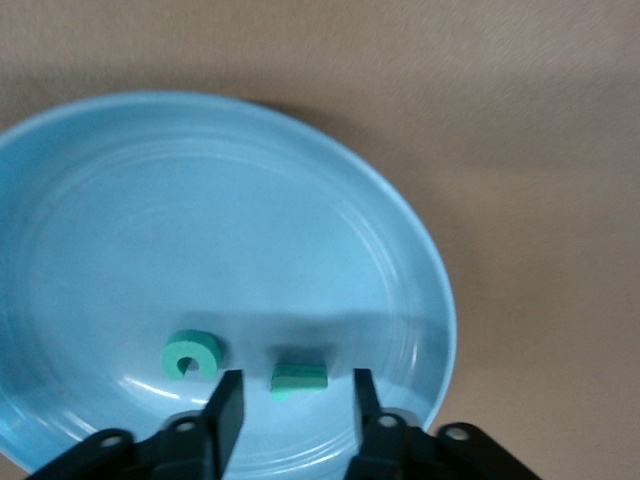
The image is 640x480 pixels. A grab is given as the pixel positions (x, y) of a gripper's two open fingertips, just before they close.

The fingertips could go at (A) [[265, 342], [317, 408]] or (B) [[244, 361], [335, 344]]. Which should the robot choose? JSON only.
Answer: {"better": "A", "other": "slips"}

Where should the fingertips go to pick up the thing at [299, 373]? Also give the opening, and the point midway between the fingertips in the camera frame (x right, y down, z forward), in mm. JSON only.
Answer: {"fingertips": [[256, 386], [342, 365]], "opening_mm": 41, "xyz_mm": [-11, 60, 177]}

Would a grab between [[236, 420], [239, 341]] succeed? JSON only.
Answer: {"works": false, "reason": "slips"}

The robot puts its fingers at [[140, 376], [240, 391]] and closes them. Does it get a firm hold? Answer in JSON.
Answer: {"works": false, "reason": "slips"}

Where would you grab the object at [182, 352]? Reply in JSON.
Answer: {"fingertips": [[183, 308], [194, 393]]}

